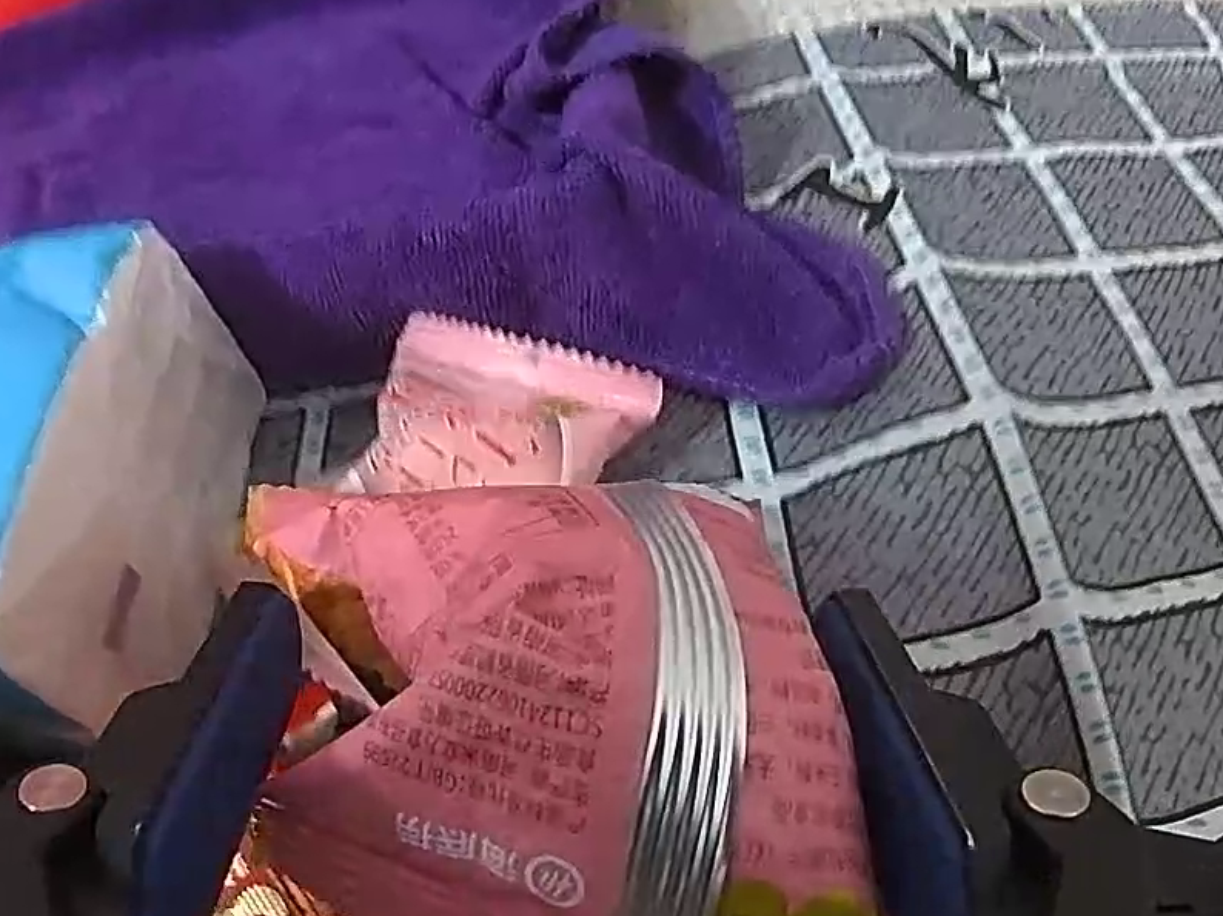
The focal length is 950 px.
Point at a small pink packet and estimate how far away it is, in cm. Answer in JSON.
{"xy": [472, 404], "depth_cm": 16.6}
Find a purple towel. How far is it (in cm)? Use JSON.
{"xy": [368, 119], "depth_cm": 26.7}
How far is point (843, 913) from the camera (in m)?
0.08
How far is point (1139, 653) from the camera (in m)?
0.12
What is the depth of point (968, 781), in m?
0.07
